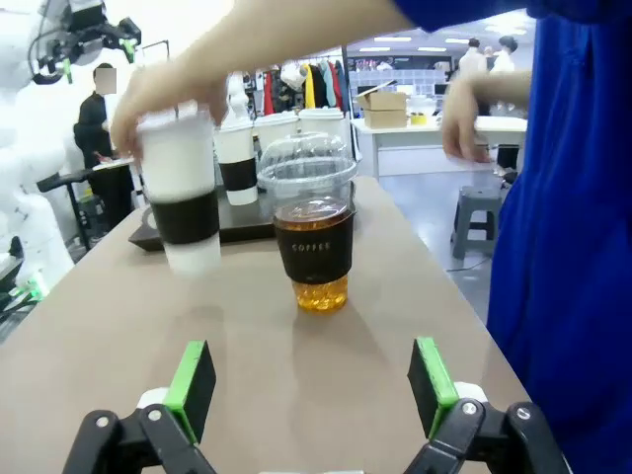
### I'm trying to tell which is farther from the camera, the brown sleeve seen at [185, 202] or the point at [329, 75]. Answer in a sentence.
The point at [329, 75] sits farther back.

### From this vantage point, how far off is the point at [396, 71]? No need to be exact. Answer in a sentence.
I'd estimate 16 ft.

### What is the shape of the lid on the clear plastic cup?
The lid is dome-shaped.

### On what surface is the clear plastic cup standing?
A beige tabletop

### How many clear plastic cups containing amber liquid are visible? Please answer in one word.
One

